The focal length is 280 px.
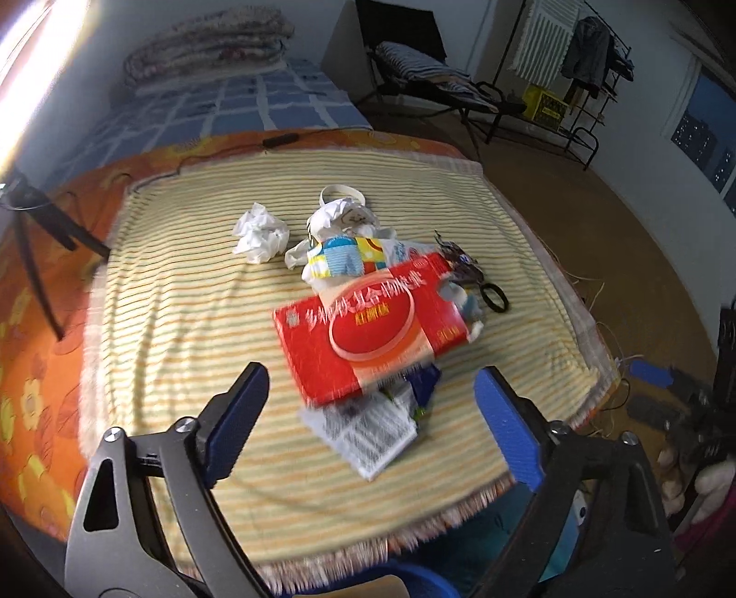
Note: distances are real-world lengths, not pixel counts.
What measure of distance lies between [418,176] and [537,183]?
4.466ft

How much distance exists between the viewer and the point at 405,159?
0.458m

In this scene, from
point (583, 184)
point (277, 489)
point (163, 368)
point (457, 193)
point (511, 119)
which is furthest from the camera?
point (511, 119)

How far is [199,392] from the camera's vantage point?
191 millimetres

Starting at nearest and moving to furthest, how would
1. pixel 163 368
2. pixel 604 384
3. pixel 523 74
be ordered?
pixel 163 368 → pixel 604 384 → pixel 523 74

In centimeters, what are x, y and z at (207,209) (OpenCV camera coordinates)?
(-20.1, -10.1, 30.2)

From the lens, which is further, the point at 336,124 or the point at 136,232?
the point at 336,124

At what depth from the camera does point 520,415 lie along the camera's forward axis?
7.4 centimetres

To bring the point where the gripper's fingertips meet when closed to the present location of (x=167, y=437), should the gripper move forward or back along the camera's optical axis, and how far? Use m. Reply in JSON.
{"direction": "back", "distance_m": 0.073}

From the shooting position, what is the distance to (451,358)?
0.259m

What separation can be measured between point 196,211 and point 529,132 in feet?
9.140

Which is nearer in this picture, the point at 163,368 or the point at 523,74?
the point at 163,368

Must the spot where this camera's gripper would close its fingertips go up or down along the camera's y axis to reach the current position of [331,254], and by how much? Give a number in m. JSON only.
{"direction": "up", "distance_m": 0.065}

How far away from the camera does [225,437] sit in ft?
0.225

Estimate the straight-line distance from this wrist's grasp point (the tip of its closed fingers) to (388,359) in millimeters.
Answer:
69

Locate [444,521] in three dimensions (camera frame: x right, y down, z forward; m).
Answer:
(0.063, 0.193, 0.172)

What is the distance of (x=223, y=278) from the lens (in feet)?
0.837

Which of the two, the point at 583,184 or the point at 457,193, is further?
the point at 583,184

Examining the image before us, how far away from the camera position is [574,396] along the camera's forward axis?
26.0cm

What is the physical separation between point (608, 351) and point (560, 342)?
152 millimetres

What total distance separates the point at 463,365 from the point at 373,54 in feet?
4.699

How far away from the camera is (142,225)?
0.269 metres

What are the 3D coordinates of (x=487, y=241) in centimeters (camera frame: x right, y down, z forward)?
(17.1, -7.0, 37.9)

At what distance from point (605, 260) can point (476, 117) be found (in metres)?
1.433

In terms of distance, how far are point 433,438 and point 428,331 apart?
0.309 feet

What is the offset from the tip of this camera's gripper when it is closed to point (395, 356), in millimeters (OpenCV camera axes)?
(19, 12, 68)

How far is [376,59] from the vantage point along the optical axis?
3.290ft
